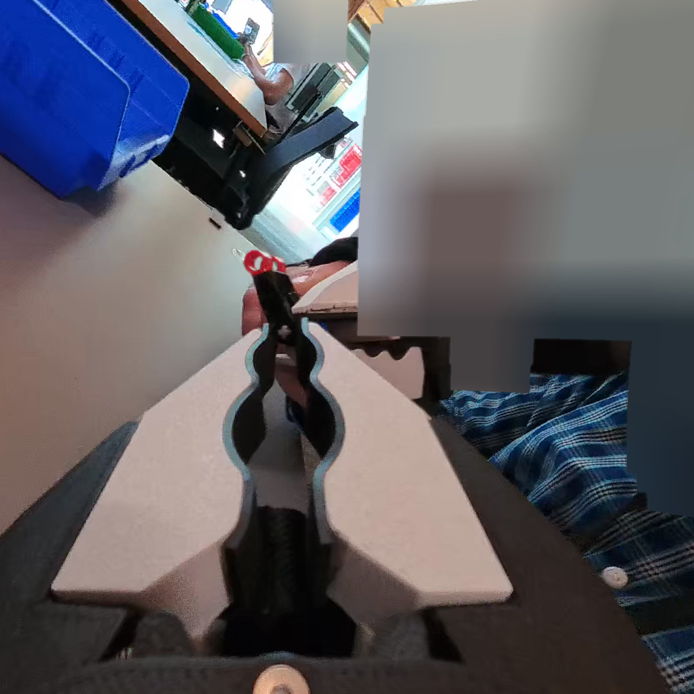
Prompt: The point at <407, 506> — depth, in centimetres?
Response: That's 7.6 centimetres.

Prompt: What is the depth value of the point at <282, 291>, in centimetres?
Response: About 14.7 centimetres from the camera.

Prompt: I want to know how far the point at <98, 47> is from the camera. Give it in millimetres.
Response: Somewhere near 448 millimetres.

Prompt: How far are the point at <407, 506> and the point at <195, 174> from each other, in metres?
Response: Around 2.114 metres.

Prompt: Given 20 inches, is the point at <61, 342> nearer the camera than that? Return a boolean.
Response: True

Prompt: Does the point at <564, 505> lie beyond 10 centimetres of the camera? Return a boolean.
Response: True

